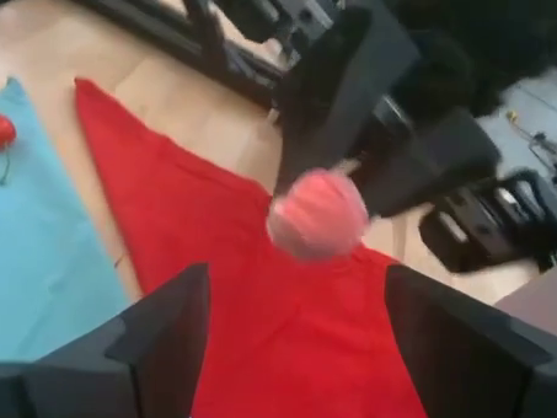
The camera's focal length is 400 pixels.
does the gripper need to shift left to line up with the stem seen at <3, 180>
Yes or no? Yes
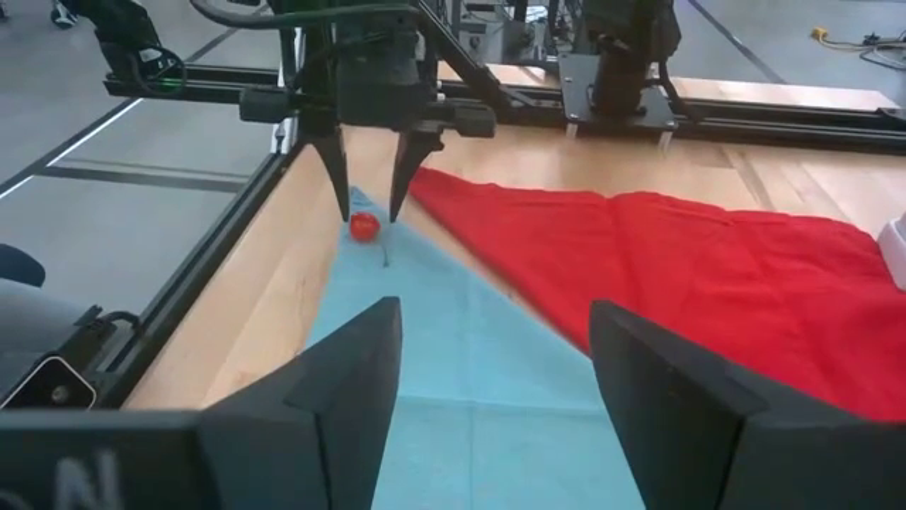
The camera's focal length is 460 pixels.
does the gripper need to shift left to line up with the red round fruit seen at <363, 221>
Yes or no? Yes
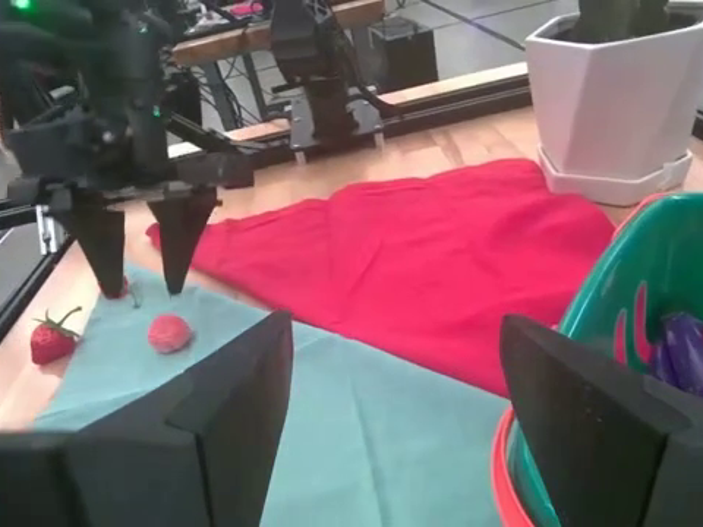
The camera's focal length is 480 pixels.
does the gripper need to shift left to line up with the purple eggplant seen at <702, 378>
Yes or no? No
